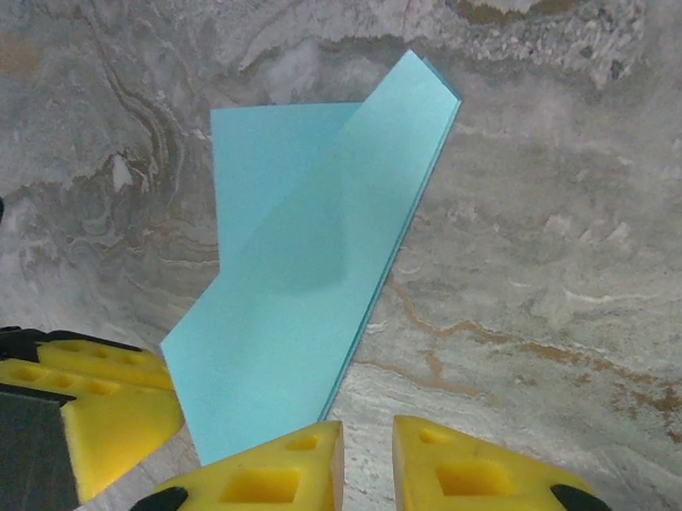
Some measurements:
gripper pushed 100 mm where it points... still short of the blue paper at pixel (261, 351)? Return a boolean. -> False
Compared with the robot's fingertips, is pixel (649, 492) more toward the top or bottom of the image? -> Bottom
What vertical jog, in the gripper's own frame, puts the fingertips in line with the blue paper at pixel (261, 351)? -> 20 mm down
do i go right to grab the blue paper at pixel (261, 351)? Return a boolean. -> False
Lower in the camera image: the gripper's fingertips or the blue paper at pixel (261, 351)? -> The gripper's fingertips
